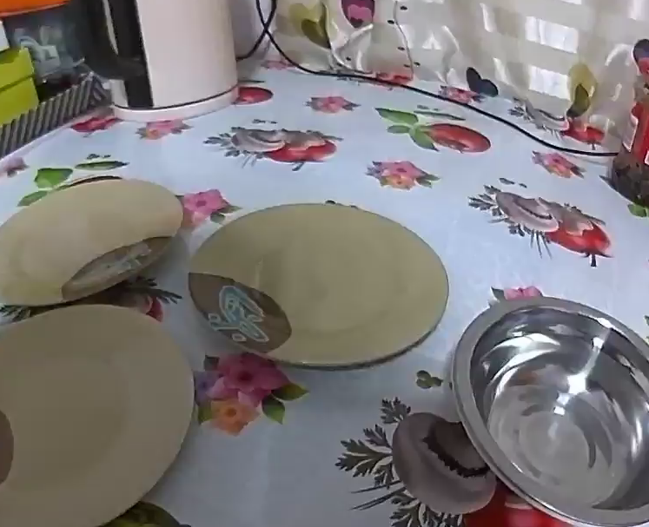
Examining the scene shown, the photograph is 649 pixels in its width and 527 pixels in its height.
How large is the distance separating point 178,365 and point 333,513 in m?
0.107

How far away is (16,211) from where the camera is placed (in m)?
0.411

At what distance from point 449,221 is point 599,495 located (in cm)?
22.4

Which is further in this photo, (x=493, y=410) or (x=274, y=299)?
(x=274, y=299)

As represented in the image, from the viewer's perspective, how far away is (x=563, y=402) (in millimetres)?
262

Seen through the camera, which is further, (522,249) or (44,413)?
(522,249)

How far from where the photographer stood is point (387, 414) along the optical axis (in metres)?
0.253

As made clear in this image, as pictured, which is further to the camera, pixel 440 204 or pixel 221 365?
pixel 440 204

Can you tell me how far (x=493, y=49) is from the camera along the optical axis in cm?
57.3

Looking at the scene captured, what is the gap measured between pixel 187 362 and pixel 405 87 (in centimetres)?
49.6

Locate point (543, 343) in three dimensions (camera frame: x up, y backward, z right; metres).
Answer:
(-0.035, -0.260, 0.114)

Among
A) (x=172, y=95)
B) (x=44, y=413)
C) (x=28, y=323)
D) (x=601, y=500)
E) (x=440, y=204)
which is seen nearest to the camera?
(x=601, y=500)

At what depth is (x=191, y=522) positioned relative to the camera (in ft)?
0.666

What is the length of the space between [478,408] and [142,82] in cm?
46.3

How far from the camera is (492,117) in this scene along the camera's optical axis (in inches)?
22.83

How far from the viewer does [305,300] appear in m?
0.304

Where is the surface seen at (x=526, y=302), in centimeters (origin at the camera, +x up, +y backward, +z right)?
(-1.5, -26.5, 10.5)

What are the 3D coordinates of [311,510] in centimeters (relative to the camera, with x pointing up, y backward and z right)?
(-10.5, -21.1, -0.3)

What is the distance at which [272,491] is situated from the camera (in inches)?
8.56

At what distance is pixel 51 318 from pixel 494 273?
281mm

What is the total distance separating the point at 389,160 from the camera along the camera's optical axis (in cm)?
46.8

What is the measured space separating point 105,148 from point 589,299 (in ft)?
1.452

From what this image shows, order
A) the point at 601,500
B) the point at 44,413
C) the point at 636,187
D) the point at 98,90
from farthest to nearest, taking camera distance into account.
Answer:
the point at 98,90 → the point at 636,187 → the point at 44,413 → the point at 601,500
